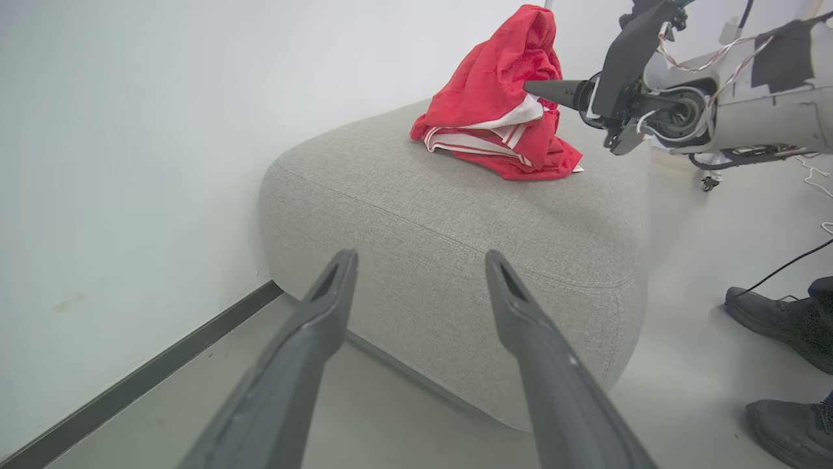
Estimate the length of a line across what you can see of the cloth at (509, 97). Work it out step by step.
Actual span ≈ 20.5 cm
Opposite edges: (463, 60), (580, 153)
Apparent span = √((580 − 463)² + (153 − 60)²) = 149 px
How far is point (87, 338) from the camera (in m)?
0.401
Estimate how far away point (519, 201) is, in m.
0.383
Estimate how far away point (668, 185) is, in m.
1.418
